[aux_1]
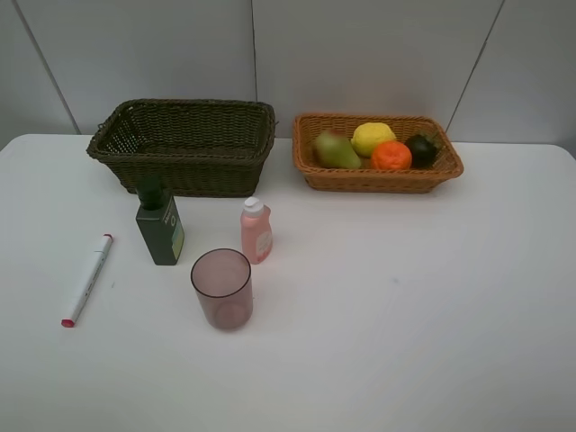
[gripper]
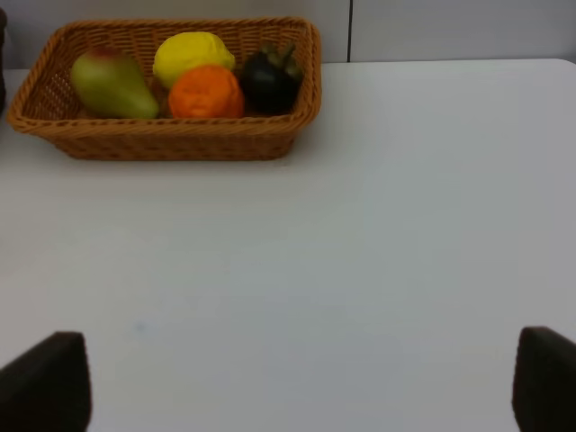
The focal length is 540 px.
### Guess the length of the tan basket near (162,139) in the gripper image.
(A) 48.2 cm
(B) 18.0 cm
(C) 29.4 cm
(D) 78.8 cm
(C)

